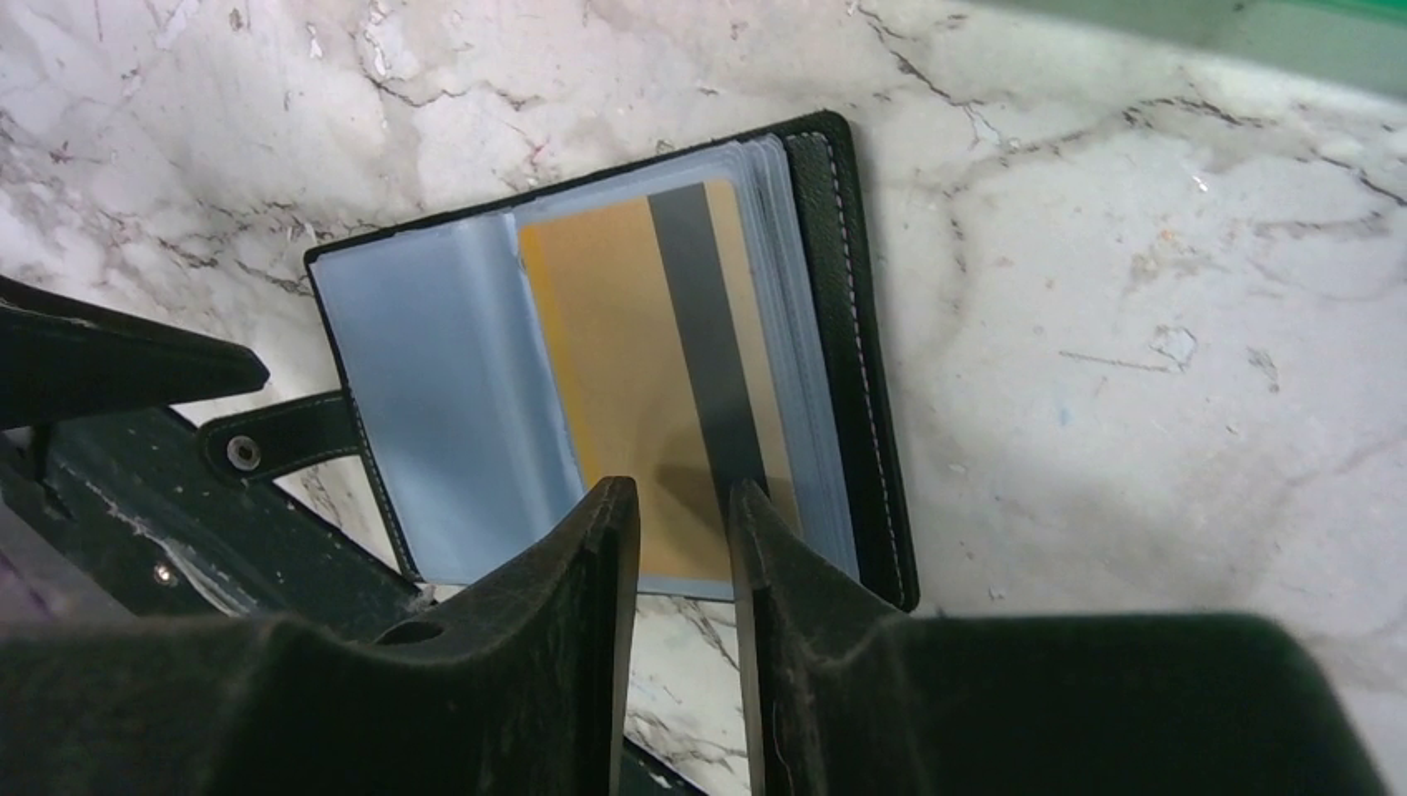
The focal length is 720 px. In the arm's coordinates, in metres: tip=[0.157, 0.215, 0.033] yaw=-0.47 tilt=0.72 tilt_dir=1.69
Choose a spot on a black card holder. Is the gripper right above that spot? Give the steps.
Black card holder: at (856, 349)
Where the gripper would land: (699, 480)
Gap right in the picture ≈ 0.032 m
Gap up in the picture ≈ 0.031 m
Picture right, in the arm's axes = (cos(yaw), sin(yaw)) = (cos(-0.47), sin(-0.47)) = (0.892, -0.453)
Picture up, in the arm's axes = (-sin(yaw), cos(yaw)) = (0.453, 0.892)
Move = gap right · picture right + gap up · picture up = 0.032 · (0.892, -0.453) + 0.031 · (0.453, 0.892) = (0.043, 0.013) m
Target = tip + move = (0.157, 0.215) + (0.043, 0.013) = (0.200, 0.228) m
Distance to move = √(0.043² + 0.013²) = 0.045 m
Lined up (within 0.02 m)? 0.045 ≥ 0.02, so no
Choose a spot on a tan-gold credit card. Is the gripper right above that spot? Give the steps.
Tan-gold credit card: at (623, 367)
Where the gripper would land: (699, 480)
Gap right in the picture ≈ -0.018 m
Gap up in the picture ≈ 0.024 m
Picture right, in the arm's axes = (cos(yaw), sin(yaw)) = (cos(-0.47), sin(-0.47)) = (0.892, -0.453)
Picture up, in the arm's axes = (-sin(yaw), cos(yaw)) = (0.453, 0.892)
Move = gap right · picture right + gap up · picture up = -0.018 · (0.892, -0.453) + 0.024 · (0.453, 0.892) = (-0.005, 0.030) m
Target = tip + move = (0.157, 0.215) + (-0.005, 0.030) = (0.152, 0.245) m
Distance to move = √((-0.005)² + 0.030²) = 0.030 m
Lined up (within 0.02 m)? 0.030 ≥ 0.02, so no
